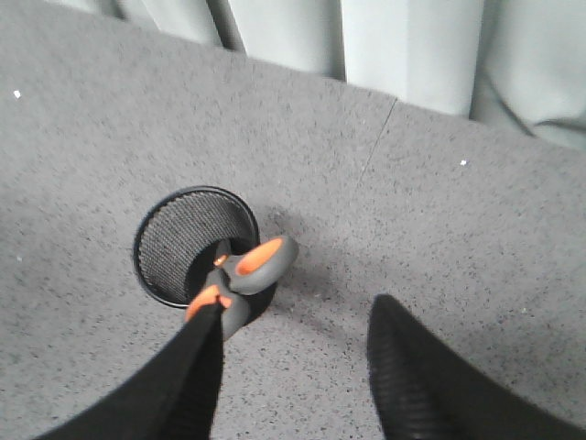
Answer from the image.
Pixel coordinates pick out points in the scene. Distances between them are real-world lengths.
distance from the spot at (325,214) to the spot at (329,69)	172 millimetres
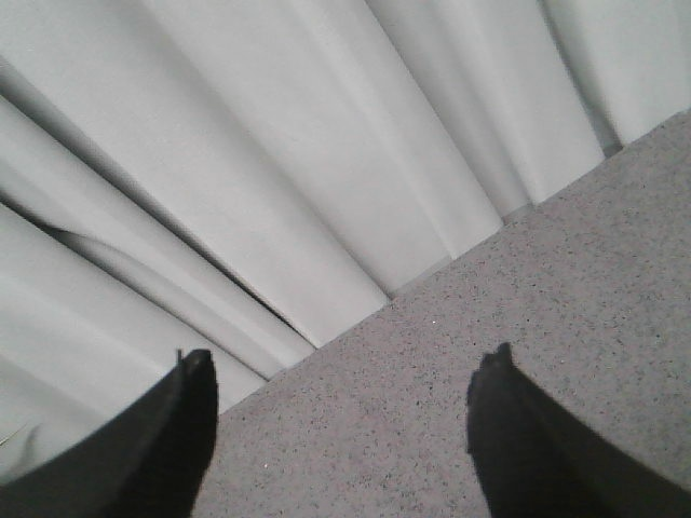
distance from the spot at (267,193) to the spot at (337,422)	251 millimetres
